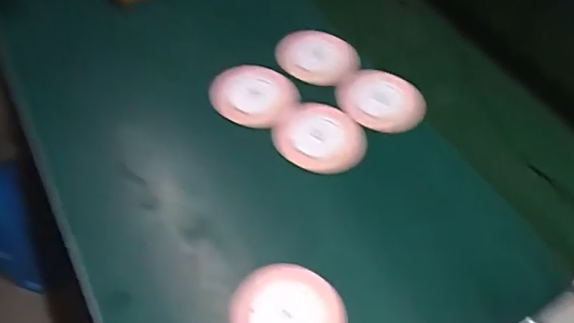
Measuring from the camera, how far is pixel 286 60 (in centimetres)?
73.3

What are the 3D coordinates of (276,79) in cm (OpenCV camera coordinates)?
(-1.4, -11.0, 67.9)

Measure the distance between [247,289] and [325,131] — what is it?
0.223m

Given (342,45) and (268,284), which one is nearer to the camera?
(268,284)

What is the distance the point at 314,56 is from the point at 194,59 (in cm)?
18.7

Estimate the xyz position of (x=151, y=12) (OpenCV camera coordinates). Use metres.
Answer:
(-0.212, -0.234, 0.795)

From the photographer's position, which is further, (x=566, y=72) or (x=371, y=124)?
(x=566, y=72)

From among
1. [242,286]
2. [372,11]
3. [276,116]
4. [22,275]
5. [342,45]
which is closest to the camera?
[242,286]

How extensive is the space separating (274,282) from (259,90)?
271 millimetres

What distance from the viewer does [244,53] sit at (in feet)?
2.428

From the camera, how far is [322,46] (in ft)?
2.377

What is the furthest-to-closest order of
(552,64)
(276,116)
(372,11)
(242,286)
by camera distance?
(372,11), (552,64), (276,116), (242,286)

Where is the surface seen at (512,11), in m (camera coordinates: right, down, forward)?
(0.340, -0.226, 0.764)

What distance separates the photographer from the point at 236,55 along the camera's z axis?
29.48 inches

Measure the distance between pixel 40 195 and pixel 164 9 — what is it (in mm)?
411

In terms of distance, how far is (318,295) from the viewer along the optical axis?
501 millimetres

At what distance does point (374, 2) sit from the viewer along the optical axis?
3.290 feet

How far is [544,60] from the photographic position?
868mm

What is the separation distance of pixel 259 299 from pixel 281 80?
12.08 inches

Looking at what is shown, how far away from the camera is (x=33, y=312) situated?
1310mm

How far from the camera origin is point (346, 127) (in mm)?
629

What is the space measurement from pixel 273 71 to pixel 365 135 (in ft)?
0.508
